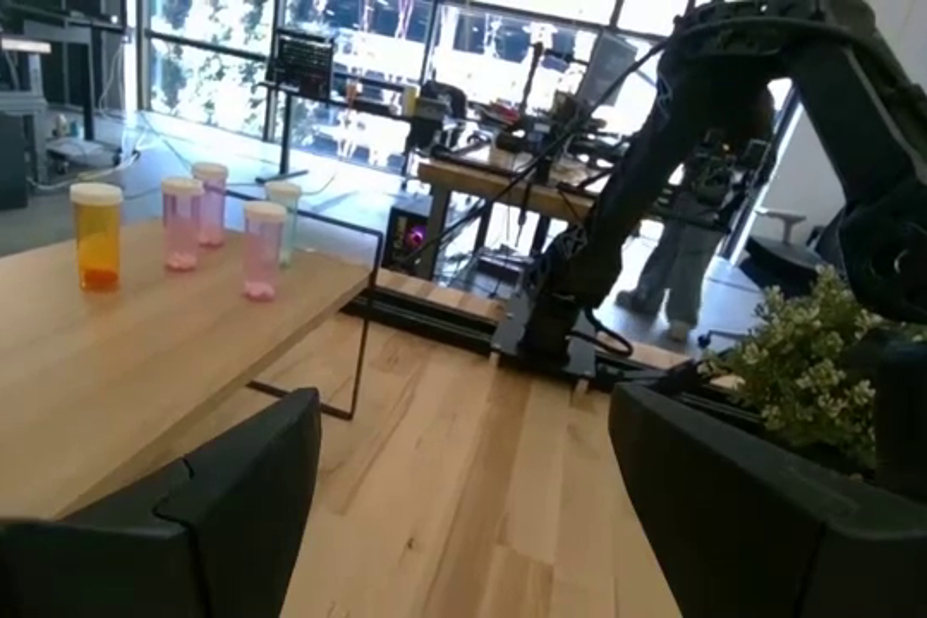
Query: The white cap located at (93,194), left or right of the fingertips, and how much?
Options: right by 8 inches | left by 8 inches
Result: left by 8 inches
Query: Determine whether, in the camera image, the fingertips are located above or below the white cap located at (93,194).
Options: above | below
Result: below
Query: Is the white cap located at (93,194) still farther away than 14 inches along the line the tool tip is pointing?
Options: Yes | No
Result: No
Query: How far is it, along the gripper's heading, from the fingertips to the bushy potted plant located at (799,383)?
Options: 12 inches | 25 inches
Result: 12 inches
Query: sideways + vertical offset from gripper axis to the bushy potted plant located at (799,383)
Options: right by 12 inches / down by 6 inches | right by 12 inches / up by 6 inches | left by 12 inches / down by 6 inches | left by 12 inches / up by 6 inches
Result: right by 12 inches / down by 6 inches
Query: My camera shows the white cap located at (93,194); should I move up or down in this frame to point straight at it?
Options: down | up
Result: up
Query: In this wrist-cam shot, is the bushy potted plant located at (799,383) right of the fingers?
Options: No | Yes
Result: Yes
